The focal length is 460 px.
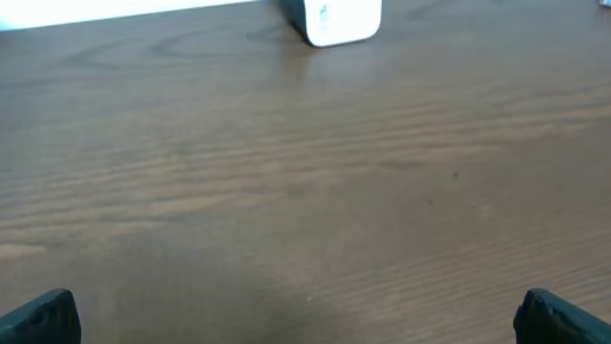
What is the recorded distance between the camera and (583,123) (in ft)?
1.324

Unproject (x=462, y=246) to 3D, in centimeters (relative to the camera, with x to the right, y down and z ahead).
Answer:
(10.1, 4.8, 29.9)

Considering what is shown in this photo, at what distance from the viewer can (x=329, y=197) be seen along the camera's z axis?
329mm

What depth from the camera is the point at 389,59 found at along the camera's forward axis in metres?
0.477

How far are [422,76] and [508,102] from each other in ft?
0.274

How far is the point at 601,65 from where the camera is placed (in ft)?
1.575

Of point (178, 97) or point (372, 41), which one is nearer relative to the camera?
point (178, 97)

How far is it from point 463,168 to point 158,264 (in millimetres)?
234

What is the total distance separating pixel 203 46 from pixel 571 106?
14.61 inches

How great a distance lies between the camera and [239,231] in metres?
0.303

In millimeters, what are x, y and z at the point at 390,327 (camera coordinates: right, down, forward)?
(47, 87, 257)

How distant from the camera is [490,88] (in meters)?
0.440

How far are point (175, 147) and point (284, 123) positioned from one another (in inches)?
3.67

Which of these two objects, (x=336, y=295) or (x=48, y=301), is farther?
(x=336, y=295)

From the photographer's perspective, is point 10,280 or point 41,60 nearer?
point 10,280

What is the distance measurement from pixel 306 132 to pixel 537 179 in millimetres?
183

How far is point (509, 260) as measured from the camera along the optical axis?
0.961ft

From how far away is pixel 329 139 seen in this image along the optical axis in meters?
0.377

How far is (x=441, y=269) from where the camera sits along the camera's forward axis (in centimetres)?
28.7

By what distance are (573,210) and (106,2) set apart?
0.527m

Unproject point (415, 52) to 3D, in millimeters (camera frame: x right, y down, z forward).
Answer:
(119, -130, 491)

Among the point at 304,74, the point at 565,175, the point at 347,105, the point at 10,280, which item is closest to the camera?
the point at 10,280

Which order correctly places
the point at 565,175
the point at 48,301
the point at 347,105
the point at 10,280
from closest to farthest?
the point at 48,301
the point at 10,280
the point at 565,175
the point at 347,105
